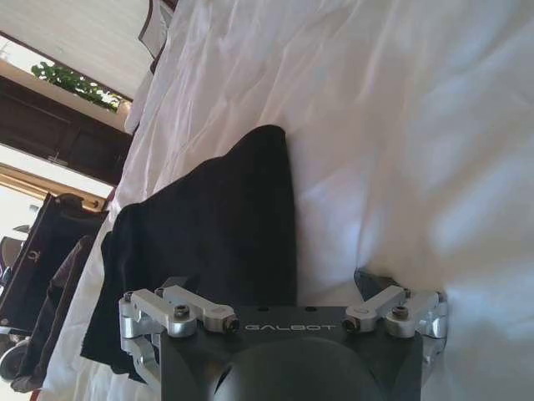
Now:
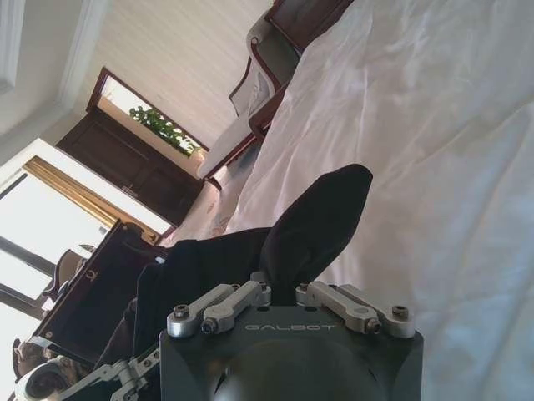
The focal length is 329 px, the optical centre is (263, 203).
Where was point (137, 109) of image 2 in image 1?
[40, 65]
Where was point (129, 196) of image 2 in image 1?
[58, 166]
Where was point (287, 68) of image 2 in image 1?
out of view
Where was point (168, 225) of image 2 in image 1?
[111, 188]
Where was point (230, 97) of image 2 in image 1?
[140, 38]
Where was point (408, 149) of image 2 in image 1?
[221, 100]
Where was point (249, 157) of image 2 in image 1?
hidden
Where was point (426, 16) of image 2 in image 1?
out of view
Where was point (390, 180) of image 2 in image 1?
[205, 134]
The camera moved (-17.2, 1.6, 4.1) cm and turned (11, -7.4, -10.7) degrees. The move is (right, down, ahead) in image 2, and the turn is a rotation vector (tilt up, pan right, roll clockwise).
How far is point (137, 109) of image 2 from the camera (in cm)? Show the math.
In image 1: (40, 65)
Lens distortion: small
With the camera's turn undone = (40, 65) rotated by (-11, 7.4, 10.7) degrees = (128, 111)
Parallax in x = 128 - 137 = -9 px, too small to triangulate
Depth ~ 526.3 cm
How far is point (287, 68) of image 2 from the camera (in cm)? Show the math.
In image 1: out of view, so can't triangulate
Depth ~ 305.0 cm
